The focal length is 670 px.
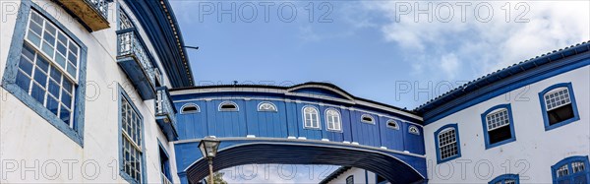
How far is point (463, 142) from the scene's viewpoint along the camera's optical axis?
79.7 ft

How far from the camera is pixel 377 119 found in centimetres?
2470

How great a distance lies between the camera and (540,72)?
21797 mm

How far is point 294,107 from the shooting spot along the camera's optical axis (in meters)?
22.8

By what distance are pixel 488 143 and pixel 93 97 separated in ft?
51.3

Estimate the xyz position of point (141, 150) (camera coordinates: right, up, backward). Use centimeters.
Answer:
(-333, -126, -1443)

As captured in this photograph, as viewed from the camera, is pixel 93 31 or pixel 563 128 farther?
pixel 563 128

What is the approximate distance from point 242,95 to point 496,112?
29.1 feet

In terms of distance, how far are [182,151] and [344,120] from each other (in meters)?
6.19

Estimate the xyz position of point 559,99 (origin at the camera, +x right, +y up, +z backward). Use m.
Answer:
(8.42, -0.25, -21.25)

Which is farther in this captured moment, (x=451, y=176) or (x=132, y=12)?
(x=451, y=176)

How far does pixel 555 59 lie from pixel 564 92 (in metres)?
1.11

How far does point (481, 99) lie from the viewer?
23.7 meters

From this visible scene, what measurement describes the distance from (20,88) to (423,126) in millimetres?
19355

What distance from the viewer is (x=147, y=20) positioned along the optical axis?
17.8m

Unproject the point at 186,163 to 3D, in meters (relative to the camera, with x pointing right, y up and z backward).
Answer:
(-3.32, -2.19, -20.38)

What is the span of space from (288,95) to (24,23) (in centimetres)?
1366

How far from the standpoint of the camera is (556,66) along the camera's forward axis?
70.0ft

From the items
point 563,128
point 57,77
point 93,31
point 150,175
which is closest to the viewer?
point 57,77

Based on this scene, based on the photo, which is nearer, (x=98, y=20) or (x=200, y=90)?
(x=98, y=20)

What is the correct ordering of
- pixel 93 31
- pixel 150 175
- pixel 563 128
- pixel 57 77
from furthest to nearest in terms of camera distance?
1. pixel 563 128
2. pixel 150 175
3. pixel 93 31
4. pixel 57 77

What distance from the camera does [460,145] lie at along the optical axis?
24.4 metres

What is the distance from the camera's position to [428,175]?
1006 inches
